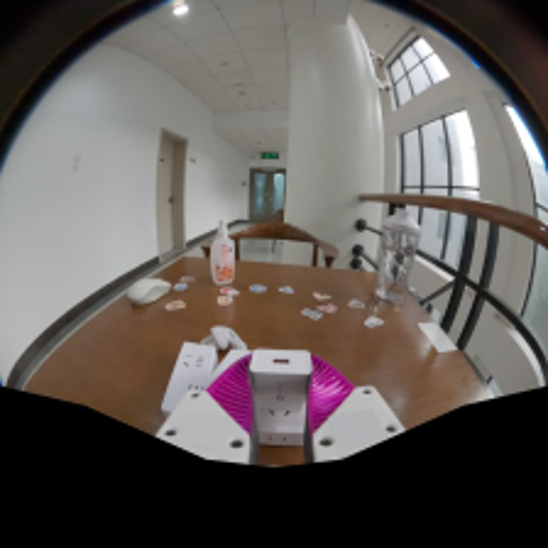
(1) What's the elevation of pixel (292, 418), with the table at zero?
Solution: roughly 36 mm
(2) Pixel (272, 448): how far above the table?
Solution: roughly 0 mm
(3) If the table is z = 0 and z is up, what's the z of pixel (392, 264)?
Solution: roughly 95 mm
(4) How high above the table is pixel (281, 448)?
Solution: roughly 0 mm
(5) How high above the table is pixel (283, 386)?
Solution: roughly 83 mm
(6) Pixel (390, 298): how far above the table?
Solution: roughly 17 mm
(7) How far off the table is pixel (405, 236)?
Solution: roughly 157 mm
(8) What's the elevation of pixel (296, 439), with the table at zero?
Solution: roughly 20 mm
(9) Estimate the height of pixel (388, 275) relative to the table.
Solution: roughly 69 mm
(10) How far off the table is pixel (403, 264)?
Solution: roughly 99 mm
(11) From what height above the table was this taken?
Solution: roughly 200 mm
